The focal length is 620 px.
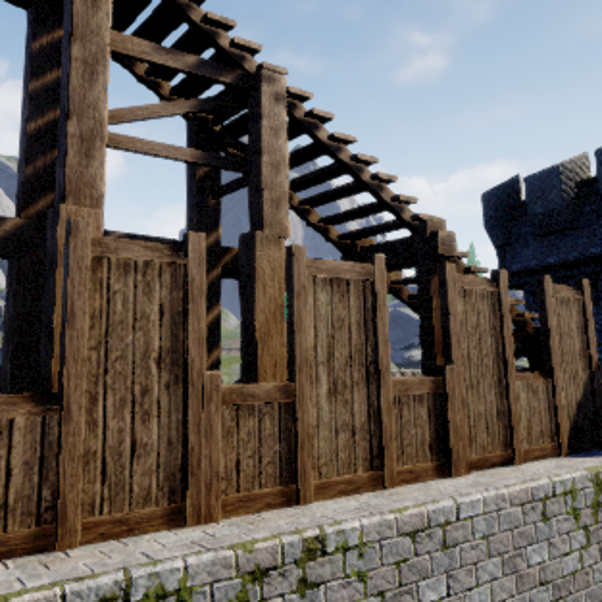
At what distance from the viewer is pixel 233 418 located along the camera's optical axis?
5.03 m

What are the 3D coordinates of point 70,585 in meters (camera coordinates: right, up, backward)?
(-1.31, -1.58, -3.55)

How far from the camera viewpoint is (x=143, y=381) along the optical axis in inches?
179

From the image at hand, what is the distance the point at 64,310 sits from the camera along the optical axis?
4.24m

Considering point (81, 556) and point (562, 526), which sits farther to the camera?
point (562, 526)

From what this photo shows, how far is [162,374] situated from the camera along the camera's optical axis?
465cm

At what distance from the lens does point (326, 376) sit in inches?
223

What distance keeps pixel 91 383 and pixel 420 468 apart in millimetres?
3452

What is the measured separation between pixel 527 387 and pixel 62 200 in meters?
5.63

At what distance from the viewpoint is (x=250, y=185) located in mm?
6420

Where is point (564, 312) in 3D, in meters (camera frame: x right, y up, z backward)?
(3.40, -0.10, -8.23)

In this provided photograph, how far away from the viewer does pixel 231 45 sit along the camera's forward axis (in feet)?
20.4

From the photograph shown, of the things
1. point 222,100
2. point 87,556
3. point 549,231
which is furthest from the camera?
point 549,231

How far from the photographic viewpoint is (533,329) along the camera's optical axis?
29.0ft

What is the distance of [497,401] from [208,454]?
3.74 meters

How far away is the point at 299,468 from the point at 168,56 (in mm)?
4072

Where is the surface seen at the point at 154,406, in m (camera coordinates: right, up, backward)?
(-1.09, -0.76, -4.59)

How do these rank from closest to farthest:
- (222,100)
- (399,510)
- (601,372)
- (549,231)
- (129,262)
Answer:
(129,262) < (399,510) < (222,100) < (601,372) < (549,231)

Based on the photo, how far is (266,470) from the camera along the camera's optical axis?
17.0ft

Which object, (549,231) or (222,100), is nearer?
(222,100)

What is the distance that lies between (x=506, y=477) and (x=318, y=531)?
266 cm

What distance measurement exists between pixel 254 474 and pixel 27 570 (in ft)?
6.14

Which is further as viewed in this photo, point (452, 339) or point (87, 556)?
point (452, 339)
